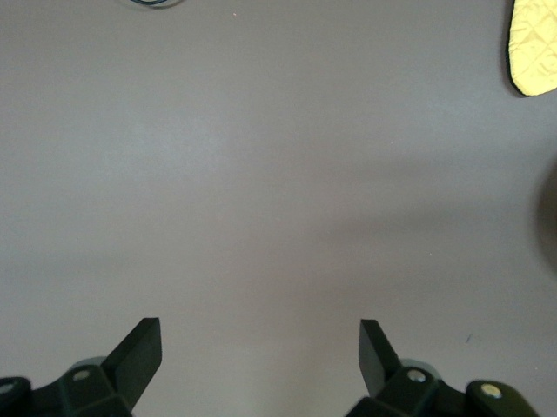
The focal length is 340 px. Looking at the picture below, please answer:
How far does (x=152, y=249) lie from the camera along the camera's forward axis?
1.921ft

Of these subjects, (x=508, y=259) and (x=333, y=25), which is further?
(x=508, y=259)

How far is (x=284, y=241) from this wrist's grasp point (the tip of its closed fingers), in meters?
0.414

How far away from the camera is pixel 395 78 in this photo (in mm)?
530

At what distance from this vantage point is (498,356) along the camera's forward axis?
1.997 ft

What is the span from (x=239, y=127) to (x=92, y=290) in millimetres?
393

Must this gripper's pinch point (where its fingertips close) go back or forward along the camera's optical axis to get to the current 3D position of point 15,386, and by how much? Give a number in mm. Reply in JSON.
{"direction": "back", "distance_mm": 67}

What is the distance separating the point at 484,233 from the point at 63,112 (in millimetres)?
731

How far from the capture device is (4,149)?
56.0 centimetres

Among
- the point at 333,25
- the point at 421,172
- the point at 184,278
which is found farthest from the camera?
the point at 184,278

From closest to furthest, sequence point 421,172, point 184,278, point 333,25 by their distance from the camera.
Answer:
point 333,25 < point 421,172 < point 184,278

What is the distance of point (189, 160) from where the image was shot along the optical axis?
1.829 feet

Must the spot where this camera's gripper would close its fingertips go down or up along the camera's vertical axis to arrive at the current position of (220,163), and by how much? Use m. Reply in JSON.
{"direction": "up", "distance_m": 0.142}

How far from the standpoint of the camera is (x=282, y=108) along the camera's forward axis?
0.540 m

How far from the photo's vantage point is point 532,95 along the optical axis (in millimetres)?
529

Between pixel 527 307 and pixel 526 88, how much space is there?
372 millimetres

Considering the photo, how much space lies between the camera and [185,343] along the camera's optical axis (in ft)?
2.017

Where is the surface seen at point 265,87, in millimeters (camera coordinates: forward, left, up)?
(536, 24, 199)

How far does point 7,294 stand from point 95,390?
680 mm

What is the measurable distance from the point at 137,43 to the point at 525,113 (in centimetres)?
62.7

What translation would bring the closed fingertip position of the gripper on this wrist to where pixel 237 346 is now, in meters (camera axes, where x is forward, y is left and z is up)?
(0.450, 0.070, -0.183)

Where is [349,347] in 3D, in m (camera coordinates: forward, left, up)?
(0.611, -0.124, -0.245)

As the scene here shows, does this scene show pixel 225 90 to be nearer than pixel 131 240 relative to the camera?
Yes

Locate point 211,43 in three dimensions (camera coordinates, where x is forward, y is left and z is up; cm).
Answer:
(52.6, 10.9, 26.6)

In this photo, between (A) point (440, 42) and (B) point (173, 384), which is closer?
(A) point (440, 42)

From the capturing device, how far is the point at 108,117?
54.8 cm

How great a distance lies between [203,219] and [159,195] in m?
0.084
